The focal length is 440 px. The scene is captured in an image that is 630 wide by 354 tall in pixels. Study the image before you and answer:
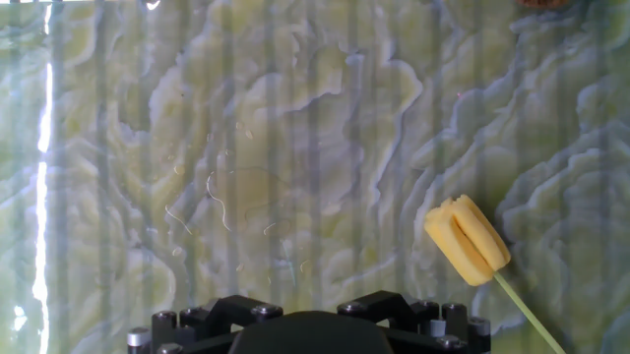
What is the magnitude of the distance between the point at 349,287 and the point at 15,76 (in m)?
0.373

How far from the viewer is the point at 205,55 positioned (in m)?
0.423

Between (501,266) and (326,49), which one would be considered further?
(326,49)

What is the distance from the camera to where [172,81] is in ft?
1.386

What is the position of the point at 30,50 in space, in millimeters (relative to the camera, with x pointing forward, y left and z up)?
(419, 270, 115)

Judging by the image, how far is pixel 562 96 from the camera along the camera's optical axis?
1.413 ft

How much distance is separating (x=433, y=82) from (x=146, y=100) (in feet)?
0.900

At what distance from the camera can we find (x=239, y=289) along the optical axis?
0.423 meters

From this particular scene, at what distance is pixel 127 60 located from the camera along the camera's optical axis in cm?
42.1

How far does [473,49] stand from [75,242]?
420 millimetres

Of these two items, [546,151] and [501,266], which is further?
[546,151]

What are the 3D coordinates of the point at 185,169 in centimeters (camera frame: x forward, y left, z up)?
(42.3, 12.6, 0.3)

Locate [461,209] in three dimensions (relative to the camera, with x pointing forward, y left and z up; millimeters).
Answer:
(388, -125, -32)

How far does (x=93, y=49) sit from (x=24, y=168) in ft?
0.423

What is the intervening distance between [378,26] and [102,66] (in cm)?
26.4

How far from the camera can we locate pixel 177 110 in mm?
422

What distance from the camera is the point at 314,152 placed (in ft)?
1.396

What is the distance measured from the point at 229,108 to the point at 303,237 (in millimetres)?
142

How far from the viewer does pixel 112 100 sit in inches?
16.57

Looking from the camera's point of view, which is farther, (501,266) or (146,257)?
(146,257)

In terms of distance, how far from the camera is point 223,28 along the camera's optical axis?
1.391ft
